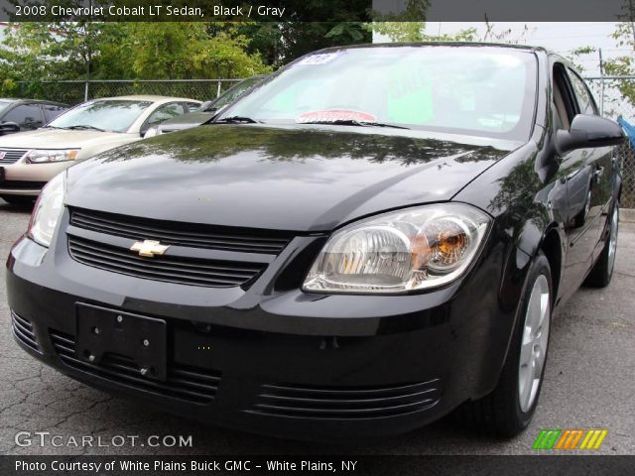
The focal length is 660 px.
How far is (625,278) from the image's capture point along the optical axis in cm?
527

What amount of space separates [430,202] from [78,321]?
45.4 inches

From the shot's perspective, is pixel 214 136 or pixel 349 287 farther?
pixel 214 136

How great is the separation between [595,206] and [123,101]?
22.4 feet

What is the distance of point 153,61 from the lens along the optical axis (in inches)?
559

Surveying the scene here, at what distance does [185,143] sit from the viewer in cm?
269

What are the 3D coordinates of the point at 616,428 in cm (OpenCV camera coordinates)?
(118, 75, 259)

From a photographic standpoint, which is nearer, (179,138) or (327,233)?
(327,233)

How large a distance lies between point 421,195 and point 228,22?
1455cm

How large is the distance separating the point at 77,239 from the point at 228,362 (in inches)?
29.9

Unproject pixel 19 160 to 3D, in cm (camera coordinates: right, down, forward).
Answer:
(-332, -87, 731)

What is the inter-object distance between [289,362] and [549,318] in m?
1.34

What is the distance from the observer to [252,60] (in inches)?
603

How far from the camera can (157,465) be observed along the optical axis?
7.22 ft

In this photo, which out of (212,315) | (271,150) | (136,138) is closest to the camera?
(212,315)

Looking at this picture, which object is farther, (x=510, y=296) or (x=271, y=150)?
(x=271, y=150)

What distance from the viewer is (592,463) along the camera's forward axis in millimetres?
2326

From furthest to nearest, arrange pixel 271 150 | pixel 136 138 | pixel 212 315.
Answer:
pixel 136 138, pixel 271 150, pixel 212 315

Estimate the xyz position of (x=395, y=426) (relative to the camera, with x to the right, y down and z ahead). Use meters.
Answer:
(0.22, 0.54, 1.88)

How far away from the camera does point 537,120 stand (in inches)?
108

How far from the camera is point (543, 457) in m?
2.34

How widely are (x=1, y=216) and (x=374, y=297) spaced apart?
21.3ft

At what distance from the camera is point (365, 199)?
2006 millimetres
